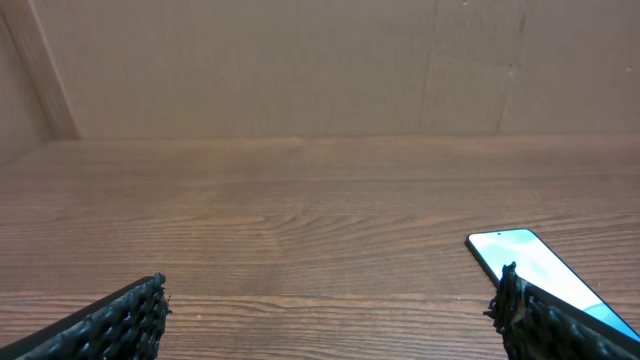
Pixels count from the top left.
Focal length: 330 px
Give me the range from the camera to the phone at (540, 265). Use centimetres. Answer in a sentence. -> In this image, the depth of the phone at (540, 265) is roughly 31.1 centimetres.
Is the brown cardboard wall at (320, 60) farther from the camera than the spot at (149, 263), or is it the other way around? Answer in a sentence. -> When the brown cardboard wall at (320, 60) and the spot at (149, 263) are compared by camera distance, the farther is the brown cardboard wall at (320, 60).
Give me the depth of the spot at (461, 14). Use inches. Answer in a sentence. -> The distance from the camera to the spot at (461, 14) is 20.3 inches.
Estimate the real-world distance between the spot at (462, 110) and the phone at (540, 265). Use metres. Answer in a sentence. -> Between the spot at (462, 110) and the phone at (540, 265), the distance is 0.352 metres.
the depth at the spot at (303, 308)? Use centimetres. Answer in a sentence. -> The spot at (303, 308) lies at roughly 28.8 centimetres from the camera.
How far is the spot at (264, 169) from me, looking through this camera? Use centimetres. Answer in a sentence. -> The camera is separated from the spot at (264, 169) by 51.2 centimetres.
